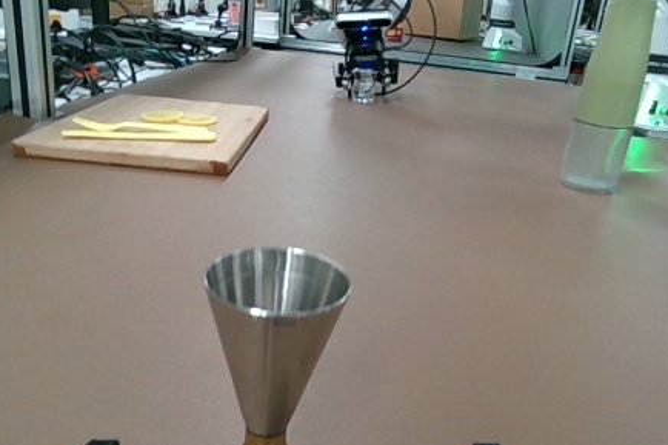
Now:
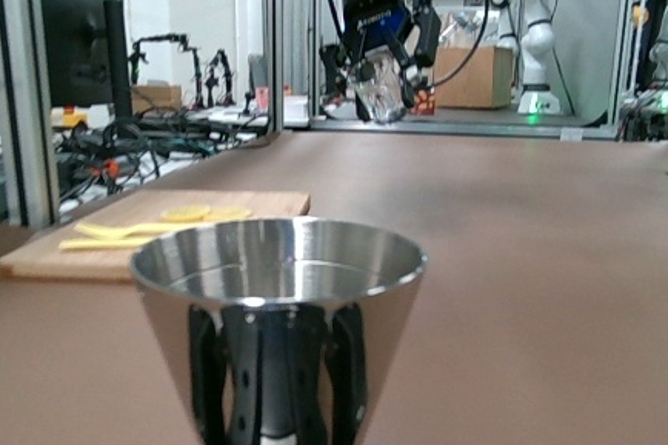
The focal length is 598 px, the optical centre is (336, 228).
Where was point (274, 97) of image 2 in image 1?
[246, 14]
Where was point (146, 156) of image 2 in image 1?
[124, 62]
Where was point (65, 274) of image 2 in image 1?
[67, 156]
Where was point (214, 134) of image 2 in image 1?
[186, 46]
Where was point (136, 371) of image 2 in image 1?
[129, 223]
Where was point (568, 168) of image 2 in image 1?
[503, 104]
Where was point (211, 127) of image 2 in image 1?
[184, 38]
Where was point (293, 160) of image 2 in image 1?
[258, 77]
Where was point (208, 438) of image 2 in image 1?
on the gripper
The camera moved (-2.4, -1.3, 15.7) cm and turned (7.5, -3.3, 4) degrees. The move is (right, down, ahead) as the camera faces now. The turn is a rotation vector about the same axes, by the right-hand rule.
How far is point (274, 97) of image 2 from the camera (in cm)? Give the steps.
Match in image 1: (246, 14)
Lens distortion: small
Corrected for the turn = (246, 14) rotated by (-7.5, 3.3, -4) degrees = (272, 105)
Shift in y = 105 - 97 = 8 px, too small to triangulate
Depth by eye: about 178.7 cm
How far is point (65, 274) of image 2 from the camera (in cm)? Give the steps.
Match in image 1: (67, 156)
Lens distortion: small
Corrected for the turn = (67, 156) rotated by (-7.5, 3.3, -4) degrees = (107, 253)
Shift in x = 107 - 65 = 42 px
Pixels from centre = 107 - 336 = -229 px
Depth = (focal length * move right - pixels from centre * move ahead) / shift = (598 * (-2.4) - (-229) * 15.7) / 42 = (-1435.2 - (-3595.3)) / 42 = 2160.1 / 42 = 51.4 cm
